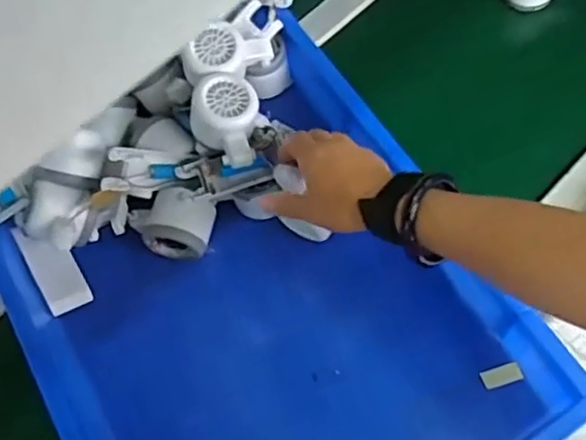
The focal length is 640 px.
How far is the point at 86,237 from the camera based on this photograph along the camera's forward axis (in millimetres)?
617

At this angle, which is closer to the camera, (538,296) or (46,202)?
(538,296)

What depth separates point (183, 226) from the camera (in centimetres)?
60.6

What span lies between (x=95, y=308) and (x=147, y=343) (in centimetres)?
6.0

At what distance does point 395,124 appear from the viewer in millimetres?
757

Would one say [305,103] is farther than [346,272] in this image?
Yes

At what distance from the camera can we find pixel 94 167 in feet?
1.985

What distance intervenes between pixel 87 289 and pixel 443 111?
1.372 ft

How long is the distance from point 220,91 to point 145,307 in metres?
0.215

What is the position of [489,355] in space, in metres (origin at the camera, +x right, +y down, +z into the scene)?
(0.174, 0.119, 0.551)

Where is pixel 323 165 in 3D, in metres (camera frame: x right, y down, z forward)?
(0.024, -0.042, 0.498)

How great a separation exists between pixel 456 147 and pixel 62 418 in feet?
1.566

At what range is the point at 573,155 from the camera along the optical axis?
0.660m

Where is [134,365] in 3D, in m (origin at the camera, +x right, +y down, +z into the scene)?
(-0.146, 0.136, 0.599)

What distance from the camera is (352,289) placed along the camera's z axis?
0.599 m

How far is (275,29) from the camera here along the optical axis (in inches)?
25.41

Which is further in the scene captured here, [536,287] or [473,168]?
[473,168]

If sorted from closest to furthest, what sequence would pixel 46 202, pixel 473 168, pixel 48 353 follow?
pixel 48 353 → pixel 46 202 → pixel 473 168

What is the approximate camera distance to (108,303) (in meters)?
0.613

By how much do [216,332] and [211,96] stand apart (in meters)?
0.220

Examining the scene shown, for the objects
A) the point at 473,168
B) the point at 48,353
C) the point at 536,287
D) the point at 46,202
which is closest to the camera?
the point at 536,287

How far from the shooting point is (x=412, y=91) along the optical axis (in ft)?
2.404

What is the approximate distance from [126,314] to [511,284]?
365mm
